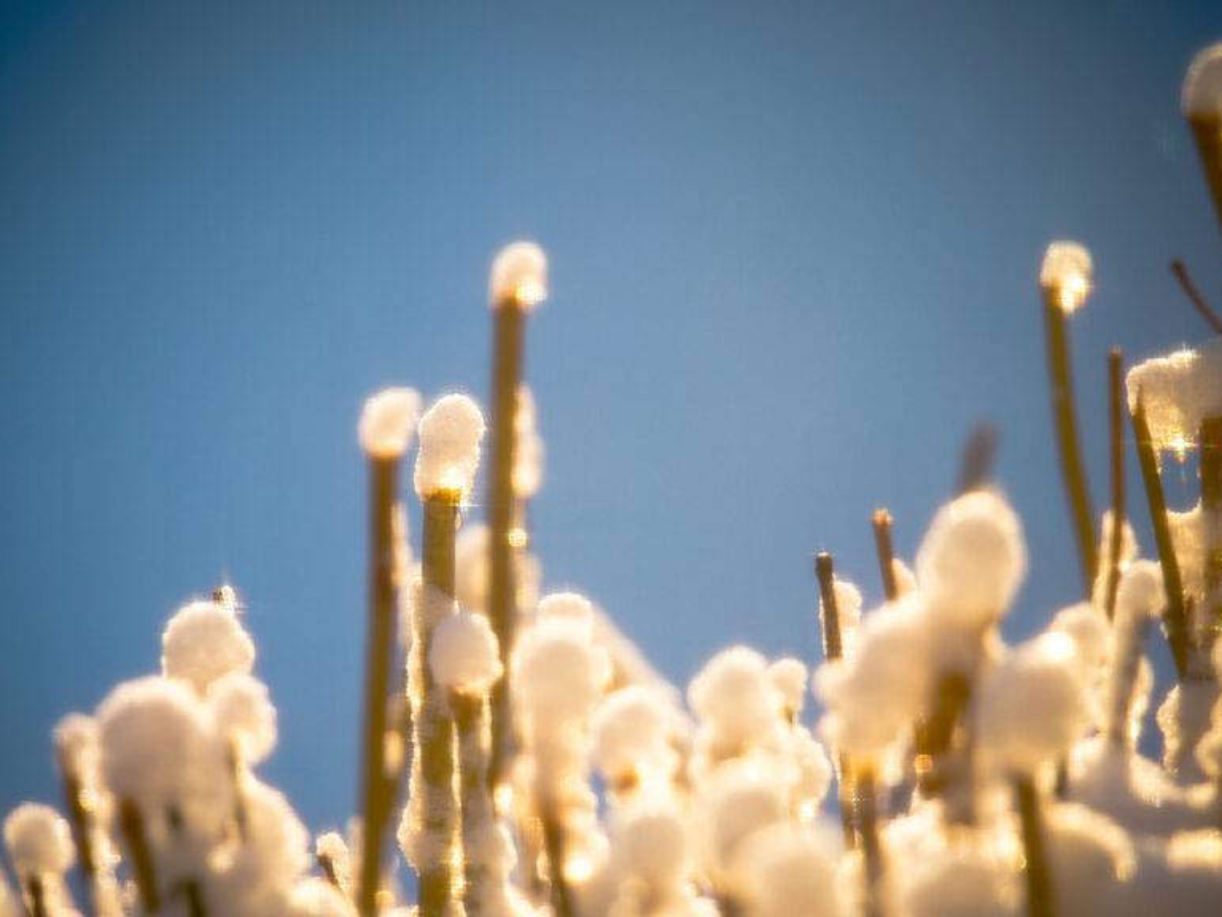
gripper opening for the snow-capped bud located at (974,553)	1.7cm
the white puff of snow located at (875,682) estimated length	2.3cm
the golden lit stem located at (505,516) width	0.5cm
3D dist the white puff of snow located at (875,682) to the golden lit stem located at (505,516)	8.5cm
